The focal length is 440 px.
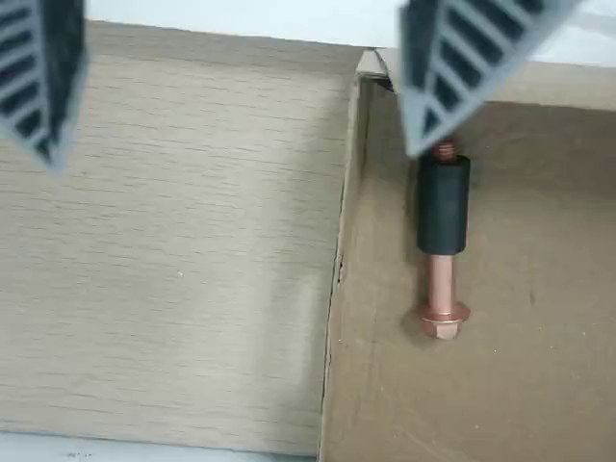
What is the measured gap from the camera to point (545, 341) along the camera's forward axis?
255 mm

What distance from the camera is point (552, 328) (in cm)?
25.5

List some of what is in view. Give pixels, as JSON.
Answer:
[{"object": "black sleeve", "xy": [443, 242]}, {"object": "cardboard box", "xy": [342, 290]}]
